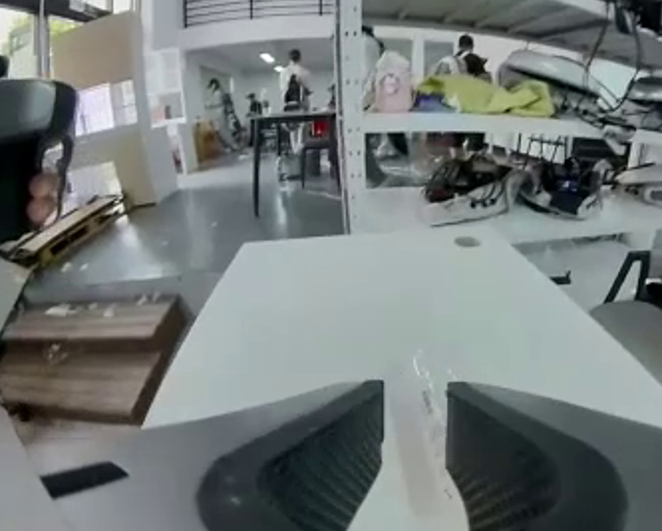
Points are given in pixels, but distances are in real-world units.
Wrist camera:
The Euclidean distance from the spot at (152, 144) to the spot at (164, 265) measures 1851 millimetres.
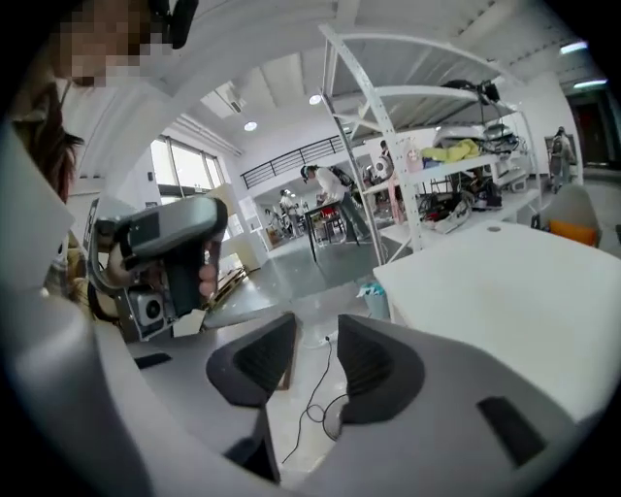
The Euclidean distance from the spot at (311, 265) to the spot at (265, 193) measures 6083 millimetres.
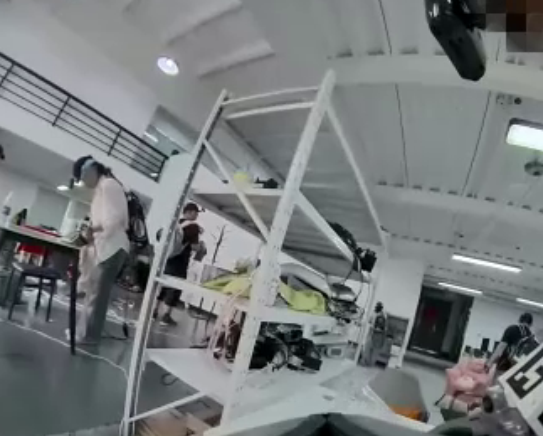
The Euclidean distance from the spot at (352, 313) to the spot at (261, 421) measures 1526 millimetres.
